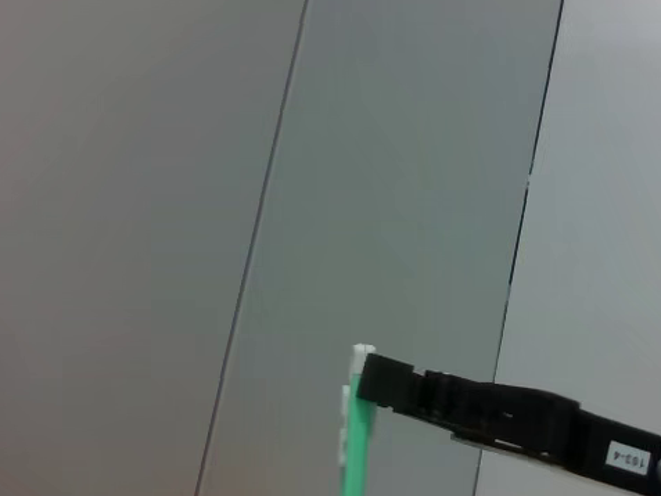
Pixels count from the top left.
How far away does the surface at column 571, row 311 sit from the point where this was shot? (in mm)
The depth is 834 millimeters.
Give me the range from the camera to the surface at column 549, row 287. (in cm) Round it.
The depth is 85 centimeters.
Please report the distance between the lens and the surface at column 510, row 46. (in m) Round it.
Close to 0.84 meters.
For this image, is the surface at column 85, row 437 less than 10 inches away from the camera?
no
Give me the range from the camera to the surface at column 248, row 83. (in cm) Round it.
Close to 53 centimeters.
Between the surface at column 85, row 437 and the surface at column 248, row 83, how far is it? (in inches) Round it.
I get 9 inches.
